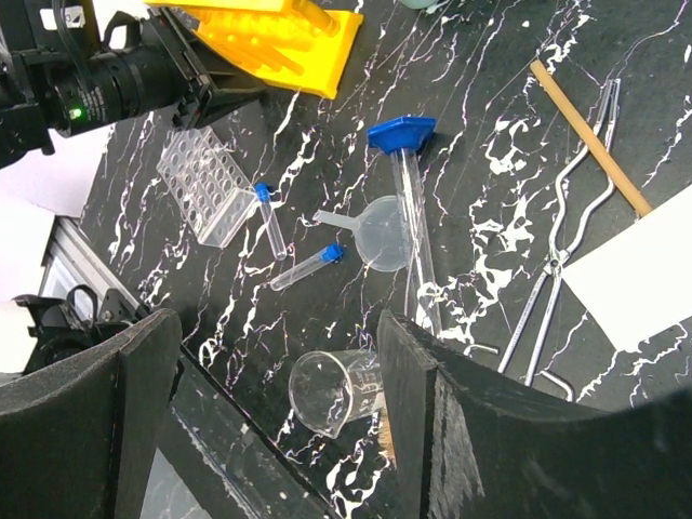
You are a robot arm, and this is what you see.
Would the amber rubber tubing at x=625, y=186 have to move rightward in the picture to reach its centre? No
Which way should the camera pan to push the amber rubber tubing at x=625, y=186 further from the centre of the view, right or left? Left
